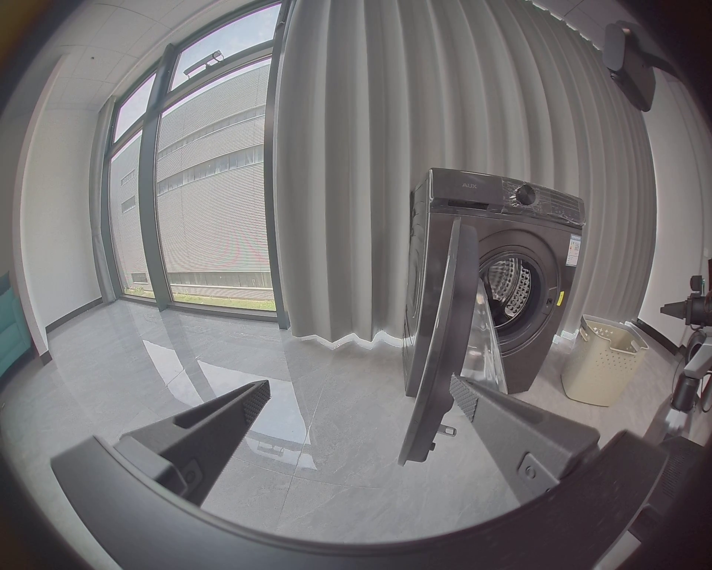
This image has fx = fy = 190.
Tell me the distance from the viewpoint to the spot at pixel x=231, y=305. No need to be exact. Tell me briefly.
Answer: Seen from the camera, the spot at pixel x=231, y=305 lies at a depth of 57 in.
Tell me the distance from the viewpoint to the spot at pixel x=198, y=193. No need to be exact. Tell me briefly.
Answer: Seen from the camera, the spot at pixel x=198, y=193 lies at a depth of 45 in.
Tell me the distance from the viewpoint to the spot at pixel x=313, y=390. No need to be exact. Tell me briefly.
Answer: Seen from the camera, the spot at pixel x=313, y=390 lies at a depth of 30 in.
